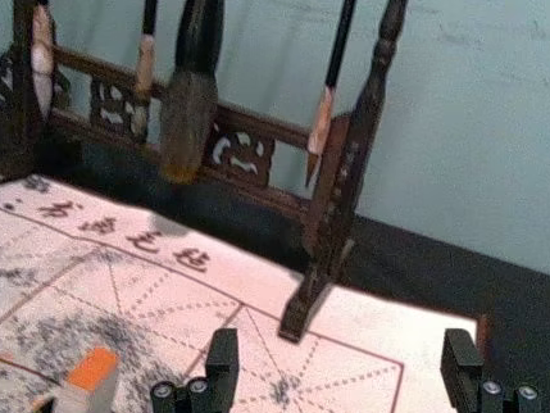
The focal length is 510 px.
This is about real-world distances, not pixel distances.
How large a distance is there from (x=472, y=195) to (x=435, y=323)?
0.431 ft

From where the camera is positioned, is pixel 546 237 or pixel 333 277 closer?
pixel 333 277

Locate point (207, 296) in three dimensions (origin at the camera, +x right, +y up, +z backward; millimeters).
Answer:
(-40, -54, -307)

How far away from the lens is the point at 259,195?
31.8 centimetres

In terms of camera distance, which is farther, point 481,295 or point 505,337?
point 481,295

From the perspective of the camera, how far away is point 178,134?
29.5 centimetres

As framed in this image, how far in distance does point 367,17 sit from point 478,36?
0.280 ft

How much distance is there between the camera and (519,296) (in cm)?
36.1

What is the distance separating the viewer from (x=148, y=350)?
0.868 ft

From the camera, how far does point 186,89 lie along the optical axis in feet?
0.933

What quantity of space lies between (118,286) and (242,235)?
0.100 meters

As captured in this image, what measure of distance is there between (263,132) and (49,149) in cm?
19.7

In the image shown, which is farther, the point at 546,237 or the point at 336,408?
the point at 546,237

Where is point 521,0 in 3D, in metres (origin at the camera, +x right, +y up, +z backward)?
(0.175, 0.147, -0.339)

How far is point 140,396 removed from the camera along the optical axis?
24.1cm

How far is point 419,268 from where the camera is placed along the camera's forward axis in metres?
0.374

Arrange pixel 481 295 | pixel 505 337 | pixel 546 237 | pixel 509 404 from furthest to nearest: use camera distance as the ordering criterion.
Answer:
pixel 546 237, pixel 481 295, pixel 505 337, pixel 509 404

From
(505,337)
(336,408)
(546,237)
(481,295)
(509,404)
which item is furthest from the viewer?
(546,237)

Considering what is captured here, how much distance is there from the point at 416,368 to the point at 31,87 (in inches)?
12.24

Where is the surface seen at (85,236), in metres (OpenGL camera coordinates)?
(-0.124, -0.019, -0.343)

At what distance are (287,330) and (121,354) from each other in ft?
0.287

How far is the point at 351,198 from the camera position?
285 millimetres

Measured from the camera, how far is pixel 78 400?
0.164m
